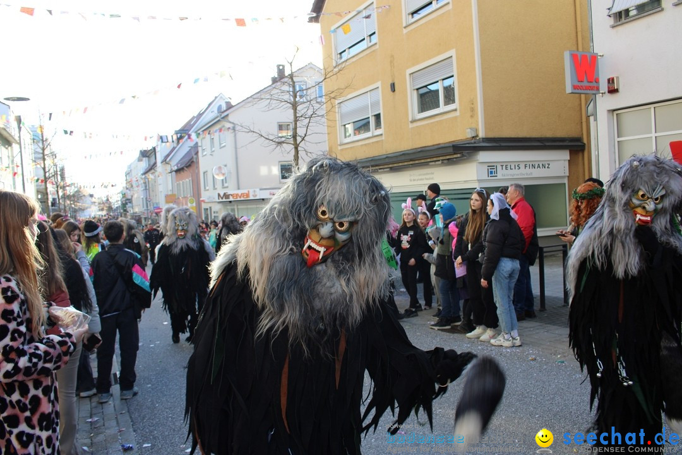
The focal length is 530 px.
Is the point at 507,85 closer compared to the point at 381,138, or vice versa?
the point at 507,85

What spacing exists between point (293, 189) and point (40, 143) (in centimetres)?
2887

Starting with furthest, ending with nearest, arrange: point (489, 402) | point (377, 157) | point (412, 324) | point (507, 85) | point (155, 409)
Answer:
1. point (377, 157)
2. point (507, 85)
3. point (412, 324)
4. point (155, 409)
5. point (489, 402)

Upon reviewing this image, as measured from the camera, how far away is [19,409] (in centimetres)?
230

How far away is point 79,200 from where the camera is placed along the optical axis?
173 feet

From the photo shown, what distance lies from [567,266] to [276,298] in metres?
2.12

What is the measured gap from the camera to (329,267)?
2217mm

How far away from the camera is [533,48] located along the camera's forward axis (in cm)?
1395

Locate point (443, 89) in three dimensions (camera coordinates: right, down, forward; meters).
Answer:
(2.83, -3.80, 14.49)

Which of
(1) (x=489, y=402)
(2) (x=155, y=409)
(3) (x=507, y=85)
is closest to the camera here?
(1) (x=489, y=402)

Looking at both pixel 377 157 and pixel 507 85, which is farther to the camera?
pixel 377 157

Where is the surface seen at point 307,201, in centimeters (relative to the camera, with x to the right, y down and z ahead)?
(-14, -11, 220)

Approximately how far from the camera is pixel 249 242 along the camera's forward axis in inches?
87.7

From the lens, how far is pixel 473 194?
263 inches

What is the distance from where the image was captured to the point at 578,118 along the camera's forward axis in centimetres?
1480

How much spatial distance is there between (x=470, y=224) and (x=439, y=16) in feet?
31.0

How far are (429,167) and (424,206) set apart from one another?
6030 mm

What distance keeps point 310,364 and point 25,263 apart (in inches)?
54.1

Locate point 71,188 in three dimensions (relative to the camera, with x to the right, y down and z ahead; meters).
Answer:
(-24.44, -3.52, 47.75)

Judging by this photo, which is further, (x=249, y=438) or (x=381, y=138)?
(x=381, y=138)

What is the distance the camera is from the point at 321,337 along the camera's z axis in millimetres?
2215

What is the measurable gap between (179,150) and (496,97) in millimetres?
39842

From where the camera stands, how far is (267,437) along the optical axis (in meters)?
2.15
